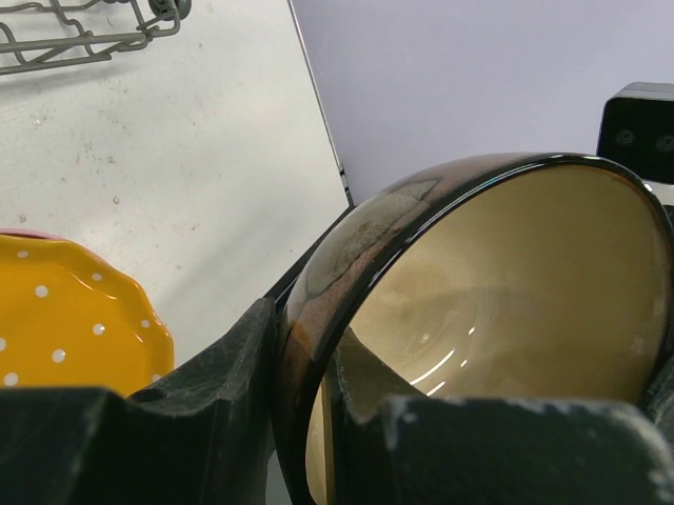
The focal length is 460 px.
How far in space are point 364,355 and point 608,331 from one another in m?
0.11

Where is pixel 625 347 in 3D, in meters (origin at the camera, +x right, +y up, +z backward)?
(0.100, -0.033, -0.162)

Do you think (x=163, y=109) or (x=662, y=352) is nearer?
(x=662, y=352)

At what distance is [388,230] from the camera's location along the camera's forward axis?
99 mm

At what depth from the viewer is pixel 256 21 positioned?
572 mm

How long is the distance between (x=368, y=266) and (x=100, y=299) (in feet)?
0.88

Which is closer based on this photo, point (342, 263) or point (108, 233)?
point (342, 263)

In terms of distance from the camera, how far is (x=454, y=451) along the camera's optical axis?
0.03 meters

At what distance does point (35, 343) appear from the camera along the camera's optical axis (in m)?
0.26

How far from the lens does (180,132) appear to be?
1.460 ft

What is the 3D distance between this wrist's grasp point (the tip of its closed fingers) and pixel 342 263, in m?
0.05

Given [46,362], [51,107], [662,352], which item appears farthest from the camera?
[51,107]

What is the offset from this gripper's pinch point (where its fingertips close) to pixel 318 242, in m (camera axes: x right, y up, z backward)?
(-0.015, 0.033, -0.519)

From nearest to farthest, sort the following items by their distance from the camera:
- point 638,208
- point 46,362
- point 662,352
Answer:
1. point 638,208
2. point 662,352
3. point 46,362

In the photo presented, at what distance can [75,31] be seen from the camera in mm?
351

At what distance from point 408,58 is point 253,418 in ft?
2.28

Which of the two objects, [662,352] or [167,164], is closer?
[662,352]

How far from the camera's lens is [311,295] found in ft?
0.35

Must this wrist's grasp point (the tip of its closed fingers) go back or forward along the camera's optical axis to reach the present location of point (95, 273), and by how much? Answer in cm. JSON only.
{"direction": "forward", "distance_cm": 14.6}

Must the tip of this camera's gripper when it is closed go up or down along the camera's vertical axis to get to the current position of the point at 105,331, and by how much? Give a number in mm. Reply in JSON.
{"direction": "down", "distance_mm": 36}

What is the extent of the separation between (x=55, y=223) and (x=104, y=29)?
174 millimetres

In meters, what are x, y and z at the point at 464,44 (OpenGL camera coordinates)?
(0.180, 0.293, -0.652)

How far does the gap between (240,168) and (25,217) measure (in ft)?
0.82

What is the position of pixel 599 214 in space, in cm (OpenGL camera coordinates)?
(7.9, 1.2, -14.1)

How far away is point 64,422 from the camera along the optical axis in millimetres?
31

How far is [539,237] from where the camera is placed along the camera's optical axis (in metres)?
0.15

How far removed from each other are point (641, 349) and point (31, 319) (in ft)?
1.01
